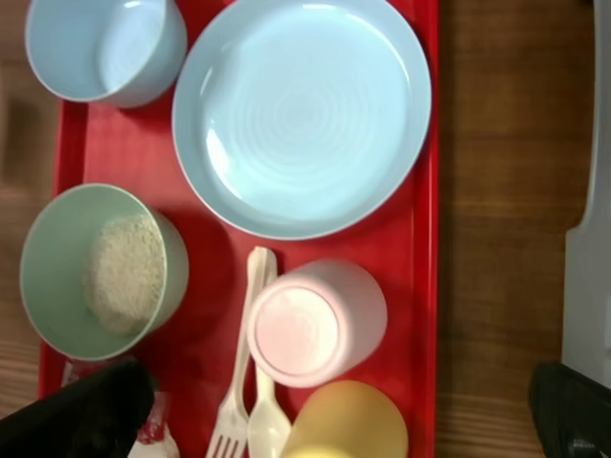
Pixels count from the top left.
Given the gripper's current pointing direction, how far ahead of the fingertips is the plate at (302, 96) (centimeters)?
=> ~24.4 centimeters
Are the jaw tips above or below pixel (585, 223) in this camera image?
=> below
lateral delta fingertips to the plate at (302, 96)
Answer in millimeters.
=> left: 29 millimeters
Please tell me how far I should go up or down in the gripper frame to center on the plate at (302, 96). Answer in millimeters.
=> up: 33 millimeters
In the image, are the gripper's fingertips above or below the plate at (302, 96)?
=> below
